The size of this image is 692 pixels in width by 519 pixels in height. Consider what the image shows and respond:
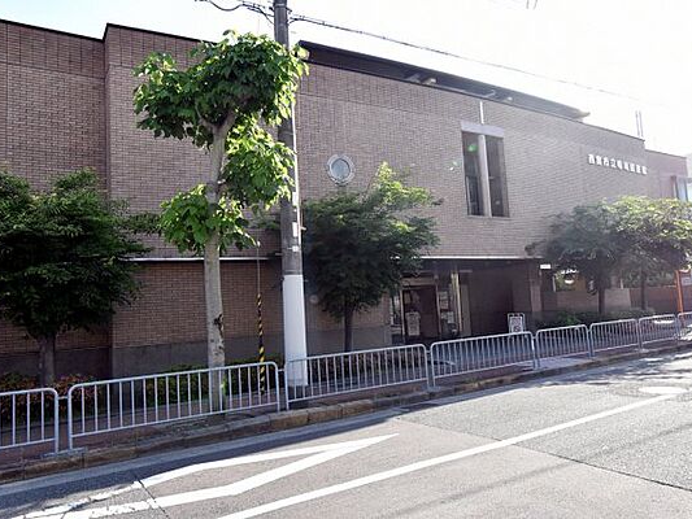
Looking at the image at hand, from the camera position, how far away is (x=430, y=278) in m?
20.2

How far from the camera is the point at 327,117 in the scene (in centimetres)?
1498

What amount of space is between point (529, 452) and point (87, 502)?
4.77 m

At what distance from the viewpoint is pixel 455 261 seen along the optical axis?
17758mm

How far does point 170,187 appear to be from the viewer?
1242cm

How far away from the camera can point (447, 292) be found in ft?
67.0

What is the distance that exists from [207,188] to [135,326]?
196 inches

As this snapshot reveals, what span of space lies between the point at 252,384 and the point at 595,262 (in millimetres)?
13672

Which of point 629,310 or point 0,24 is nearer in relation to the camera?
point 0,24

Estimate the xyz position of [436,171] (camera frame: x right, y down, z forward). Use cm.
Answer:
(308, -296, 1691)

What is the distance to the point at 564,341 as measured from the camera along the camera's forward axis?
41.4 feet

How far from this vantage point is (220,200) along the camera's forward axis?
26.8ft

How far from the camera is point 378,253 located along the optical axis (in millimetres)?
12013

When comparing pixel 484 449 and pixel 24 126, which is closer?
pixel 484 449

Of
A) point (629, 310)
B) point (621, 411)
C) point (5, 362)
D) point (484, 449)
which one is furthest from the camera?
point (629, 310)

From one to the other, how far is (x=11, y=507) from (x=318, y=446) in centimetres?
338

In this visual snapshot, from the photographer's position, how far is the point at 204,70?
25.4 feet

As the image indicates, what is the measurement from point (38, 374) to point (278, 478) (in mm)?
7793

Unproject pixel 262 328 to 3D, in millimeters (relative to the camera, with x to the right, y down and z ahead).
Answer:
(-2166, 1815, 13119)

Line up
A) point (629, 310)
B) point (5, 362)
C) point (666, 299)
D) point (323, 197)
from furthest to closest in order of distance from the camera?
point (666, 299) → point (629, 310) → point (323, 197) → point (5, 362)

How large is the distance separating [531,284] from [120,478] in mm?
16420

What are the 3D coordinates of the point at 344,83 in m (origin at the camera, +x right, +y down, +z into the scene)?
(-0.04, -5.44, 15.49)

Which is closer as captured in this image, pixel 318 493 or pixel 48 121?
pixel 318 493
